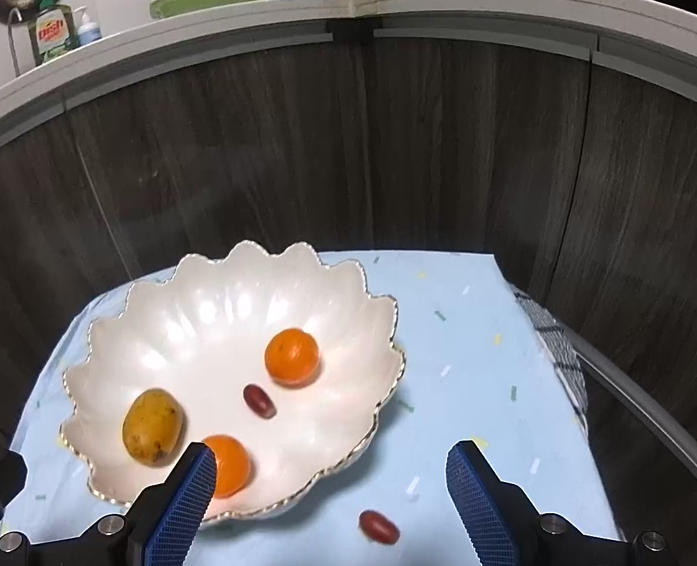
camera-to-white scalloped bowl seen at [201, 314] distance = 37.0 cm
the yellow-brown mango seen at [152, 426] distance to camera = 24.5 cm
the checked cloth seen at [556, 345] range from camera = 33.6 cm
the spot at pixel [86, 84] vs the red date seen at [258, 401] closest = the red date seen at [258, 401]
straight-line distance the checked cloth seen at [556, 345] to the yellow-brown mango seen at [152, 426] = 36.9 cm
